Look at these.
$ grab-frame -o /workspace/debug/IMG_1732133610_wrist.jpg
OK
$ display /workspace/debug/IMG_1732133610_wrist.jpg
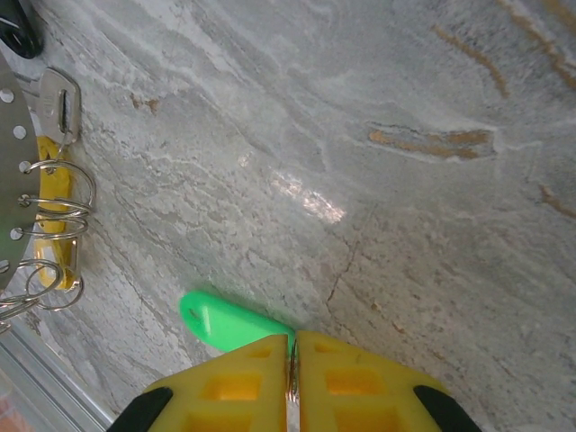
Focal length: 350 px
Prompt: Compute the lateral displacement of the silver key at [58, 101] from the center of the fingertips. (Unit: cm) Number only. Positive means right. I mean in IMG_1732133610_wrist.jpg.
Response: -8

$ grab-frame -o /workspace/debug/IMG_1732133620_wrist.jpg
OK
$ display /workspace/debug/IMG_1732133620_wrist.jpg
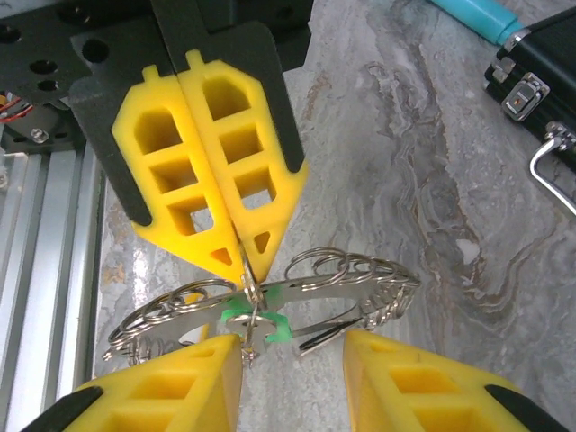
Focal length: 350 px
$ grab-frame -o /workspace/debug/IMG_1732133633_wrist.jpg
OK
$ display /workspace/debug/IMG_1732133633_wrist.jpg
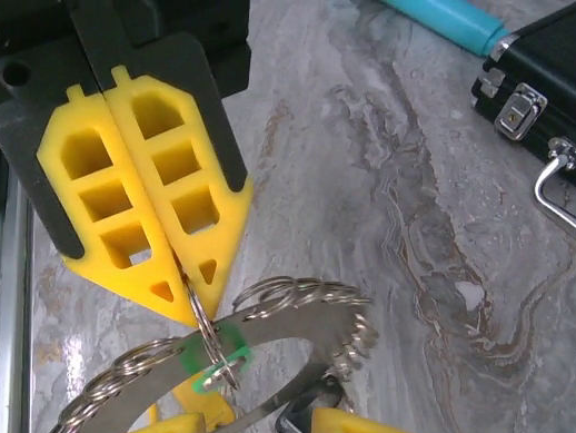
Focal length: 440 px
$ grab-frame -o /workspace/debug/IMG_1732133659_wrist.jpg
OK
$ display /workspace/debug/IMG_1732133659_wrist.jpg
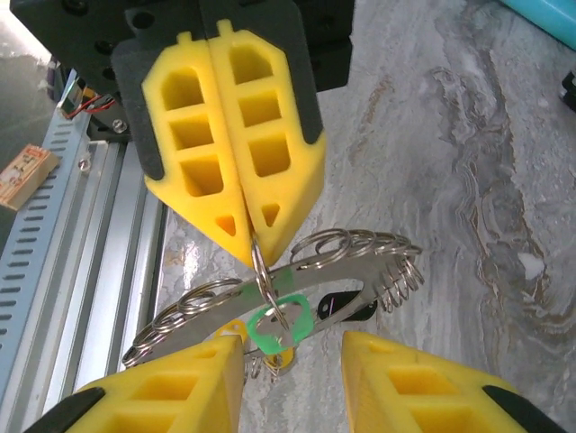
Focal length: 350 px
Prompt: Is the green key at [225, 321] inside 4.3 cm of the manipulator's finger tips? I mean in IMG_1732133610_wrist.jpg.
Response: Yes.

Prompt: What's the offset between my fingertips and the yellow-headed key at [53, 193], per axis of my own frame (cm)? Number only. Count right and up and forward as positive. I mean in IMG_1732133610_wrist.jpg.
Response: (-9, 2, 5)

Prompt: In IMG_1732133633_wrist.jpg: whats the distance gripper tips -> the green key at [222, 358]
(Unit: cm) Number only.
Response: 3

